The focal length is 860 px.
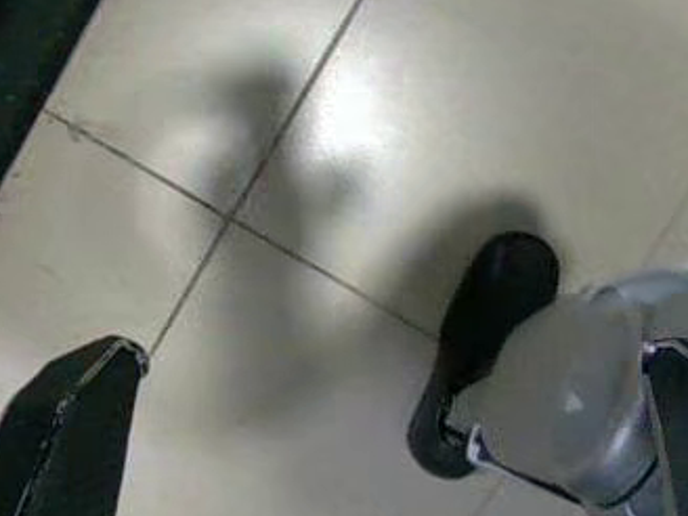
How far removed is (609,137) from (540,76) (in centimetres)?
6.9

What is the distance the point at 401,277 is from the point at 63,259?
246 millimetres

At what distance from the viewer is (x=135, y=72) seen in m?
0.602

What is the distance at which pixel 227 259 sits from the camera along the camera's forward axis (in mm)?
630

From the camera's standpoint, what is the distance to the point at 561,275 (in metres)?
0.642

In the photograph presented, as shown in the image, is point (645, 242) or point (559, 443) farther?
point (645, 242)

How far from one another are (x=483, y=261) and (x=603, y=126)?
0.431 feet

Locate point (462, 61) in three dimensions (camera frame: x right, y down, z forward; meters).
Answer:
(0.085, -0.141, 0.615)

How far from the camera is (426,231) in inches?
24.85

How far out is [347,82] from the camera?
0.611 metres

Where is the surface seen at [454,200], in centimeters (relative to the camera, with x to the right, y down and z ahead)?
(8.1, -4.2, 62.9)

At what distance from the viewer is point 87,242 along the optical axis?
620 mm

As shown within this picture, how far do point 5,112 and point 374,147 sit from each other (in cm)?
25.9

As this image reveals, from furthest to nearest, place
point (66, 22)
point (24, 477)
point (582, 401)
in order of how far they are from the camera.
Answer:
1. point (66, 22)
2. point (582, 401)
3. point (24, 477)

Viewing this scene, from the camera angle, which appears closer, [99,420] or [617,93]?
[99,420]

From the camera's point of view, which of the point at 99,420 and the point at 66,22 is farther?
the point at 66,22

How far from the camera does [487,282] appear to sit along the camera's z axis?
625 millimetres

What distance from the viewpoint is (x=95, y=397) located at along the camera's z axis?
0.094 meters

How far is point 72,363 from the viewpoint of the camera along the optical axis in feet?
0.320

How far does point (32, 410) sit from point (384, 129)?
54.6cm

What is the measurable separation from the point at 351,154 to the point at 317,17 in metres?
0.099

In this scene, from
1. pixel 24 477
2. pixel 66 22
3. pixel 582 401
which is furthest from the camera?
pixel 66 22

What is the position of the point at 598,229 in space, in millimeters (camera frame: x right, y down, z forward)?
(190, -21, 638)
